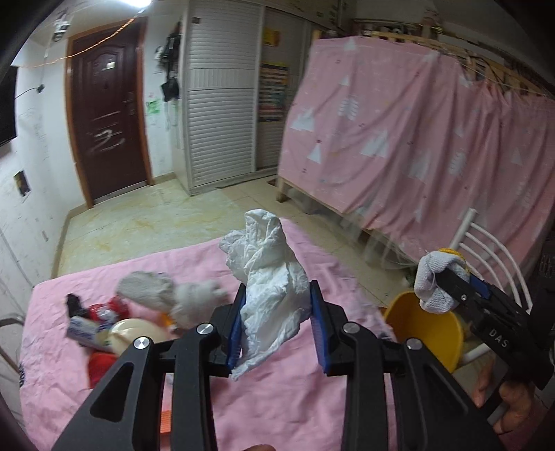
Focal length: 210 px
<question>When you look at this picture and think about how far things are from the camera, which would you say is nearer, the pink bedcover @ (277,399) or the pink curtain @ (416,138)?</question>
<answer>The pink bedcover is closer.</answer>
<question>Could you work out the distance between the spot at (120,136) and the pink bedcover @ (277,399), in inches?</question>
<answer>That's roughly 100.9 in.</answer>
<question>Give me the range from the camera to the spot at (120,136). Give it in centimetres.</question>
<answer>163.6 cm or so.</answer>
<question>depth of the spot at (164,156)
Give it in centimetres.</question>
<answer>The depth is 210.8 cm.</answer>
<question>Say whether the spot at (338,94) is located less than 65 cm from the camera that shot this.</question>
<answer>No.</answer>
